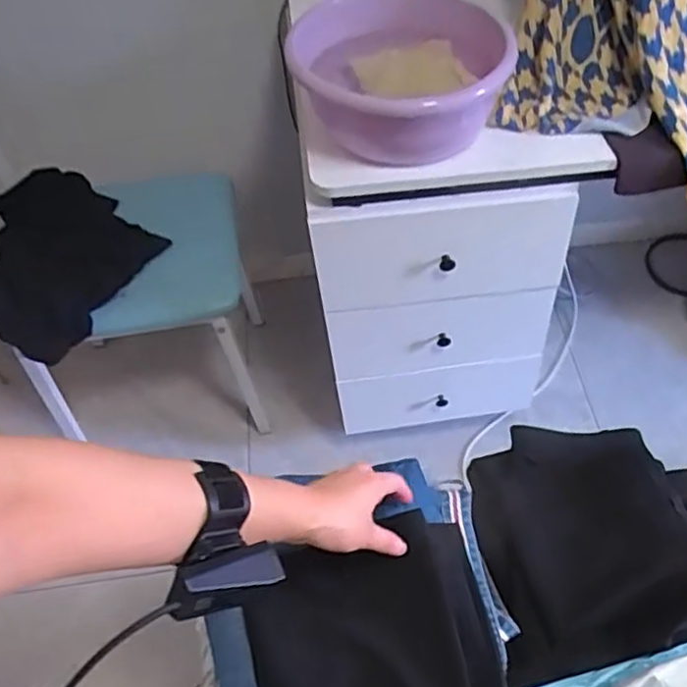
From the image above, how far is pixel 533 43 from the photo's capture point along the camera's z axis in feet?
3.543

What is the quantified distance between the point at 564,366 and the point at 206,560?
1317mm

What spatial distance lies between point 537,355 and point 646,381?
547 mm

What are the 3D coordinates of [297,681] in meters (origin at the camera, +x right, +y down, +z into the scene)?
(-0.039, 0.300, 0.592)

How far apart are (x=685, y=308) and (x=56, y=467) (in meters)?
1.672

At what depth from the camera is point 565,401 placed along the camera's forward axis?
156.5 cm

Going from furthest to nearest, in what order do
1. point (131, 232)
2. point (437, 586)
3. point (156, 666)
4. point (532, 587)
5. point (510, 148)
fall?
1. point (131, 232)
2. point (156, 666)
3. point (510, 148)
4. point (532, 587)
5. point (437, 586)

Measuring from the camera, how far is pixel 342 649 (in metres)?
0.596

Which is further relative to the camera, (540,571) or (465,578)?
(540,571)

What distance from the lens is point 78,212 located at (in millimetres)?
1404

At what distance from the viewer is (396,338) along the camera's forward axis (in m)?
1.213

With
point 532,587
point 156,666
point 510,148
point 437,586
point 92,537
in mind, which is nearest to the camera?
point 92,537

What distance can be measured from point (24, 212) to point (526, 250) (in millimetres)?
978

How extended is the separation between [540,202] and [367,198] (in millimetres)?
255

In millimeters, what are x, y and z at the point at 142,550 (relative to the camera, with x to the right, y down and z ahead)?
(-118, 125, 420)

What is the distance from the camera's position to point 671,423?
1.585 meters

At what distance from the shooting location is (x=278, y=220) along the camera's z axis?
1789 mm

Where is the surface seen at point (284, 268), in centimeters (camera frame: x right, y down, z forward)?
(-14.4, -18.8, 184.5)

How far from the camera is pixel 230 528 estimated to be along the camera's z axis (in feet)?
1.486

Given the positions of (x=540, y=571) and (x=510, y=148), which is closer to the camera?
(x=540, y=571)

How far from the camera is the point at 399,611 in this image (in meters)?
0.602

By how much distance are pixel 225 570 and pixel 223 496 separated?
47 millimetres

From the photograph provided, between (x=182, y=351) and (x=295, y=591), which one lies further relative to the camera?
(x=182, y=351)
